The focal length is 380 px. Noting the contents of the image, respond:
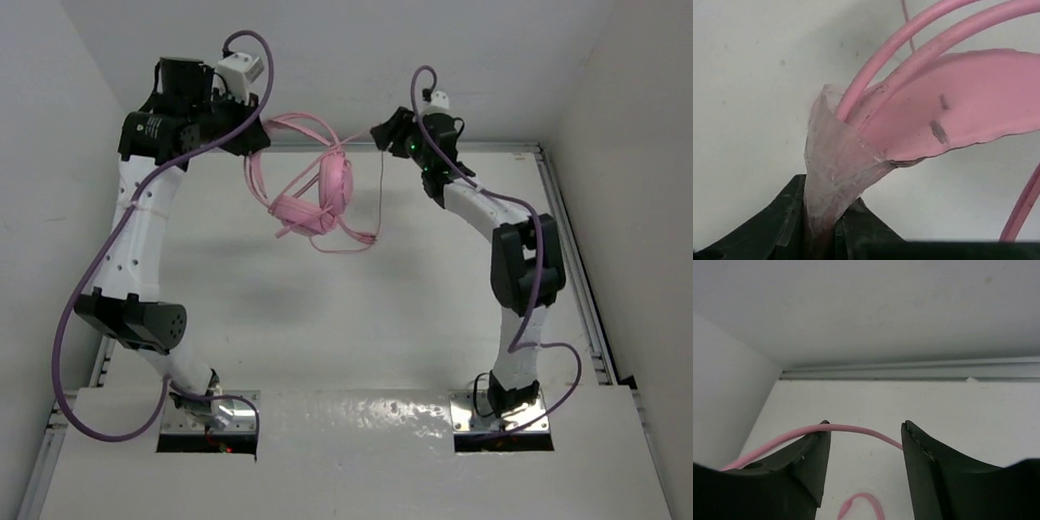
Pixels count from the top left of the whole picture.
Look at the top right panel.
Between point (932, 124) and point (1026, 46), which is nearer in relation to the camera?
point (932, 124)

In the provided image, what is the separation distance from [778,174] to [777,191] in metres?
0.022

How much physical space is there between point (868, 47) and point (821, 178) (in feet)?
1.535

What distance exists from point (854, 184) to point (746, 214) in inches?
16.62

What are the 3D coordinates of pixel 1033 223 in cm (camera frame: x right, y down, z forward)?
(23.3, 13.1, 54.9)

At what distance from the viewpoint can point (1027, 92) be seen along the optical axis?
0.102 metres

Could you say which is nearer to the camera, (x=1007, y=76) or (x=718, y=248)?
(x=718, y=248)

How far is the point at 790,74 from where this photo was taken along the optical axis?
52.5cm

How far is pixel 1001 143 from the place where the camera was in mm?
563

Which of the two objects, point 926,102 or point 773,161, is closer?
point 926,102

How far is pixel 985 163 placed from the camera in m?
0.553

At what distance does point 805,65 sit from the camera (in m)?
0.531

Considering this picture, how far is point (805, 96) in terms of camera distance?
523 millimetres

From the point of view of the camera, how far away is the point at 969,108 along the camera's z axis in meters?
0.101

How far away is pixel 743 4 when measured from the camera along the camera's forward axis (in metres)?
0.532

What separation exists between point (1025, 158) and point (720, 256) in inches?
21.92

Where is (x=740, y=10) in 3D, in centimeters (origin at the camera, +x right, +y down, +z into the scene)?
(-17.9, -17.0, 53.0)
